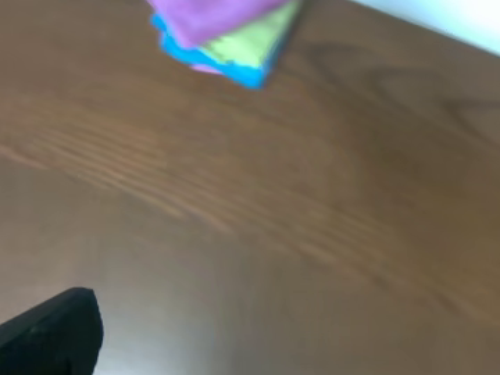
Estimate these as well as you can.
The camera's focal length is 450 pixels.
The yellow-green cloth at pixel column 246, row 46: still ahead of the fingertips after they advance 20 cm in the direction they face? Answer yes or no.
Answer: Yes
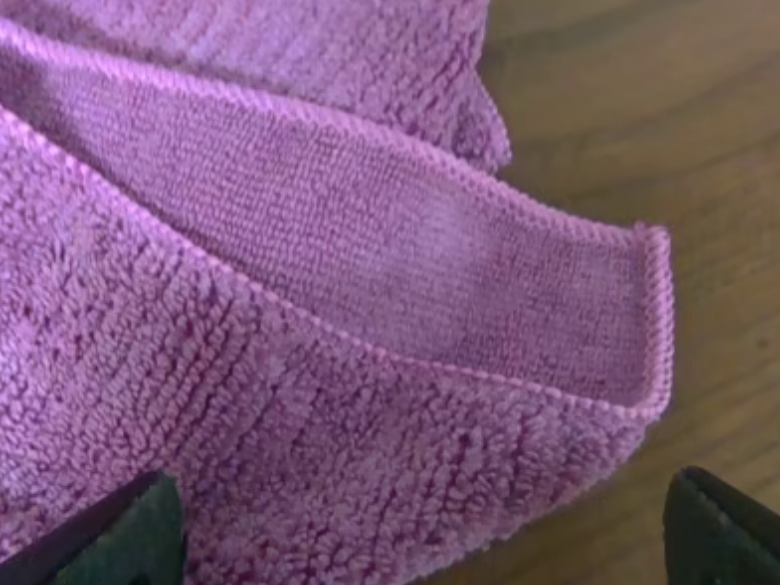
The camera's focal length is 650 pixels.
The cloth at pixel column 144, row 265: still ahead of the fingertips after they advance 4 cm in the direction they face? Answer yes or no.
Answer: No
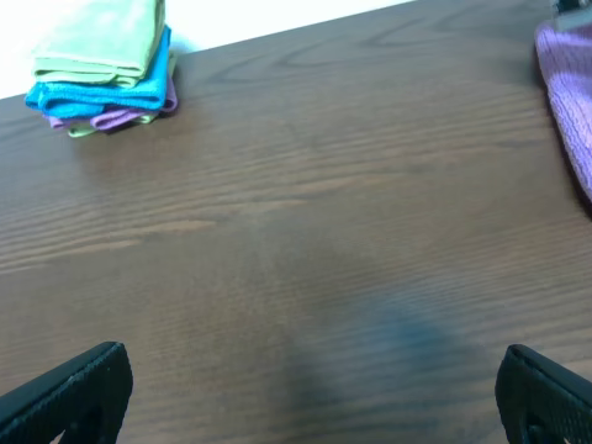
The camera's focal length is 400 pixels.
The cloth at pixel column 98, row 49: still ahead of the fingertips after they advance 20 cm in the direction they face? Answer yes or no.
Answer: Yes
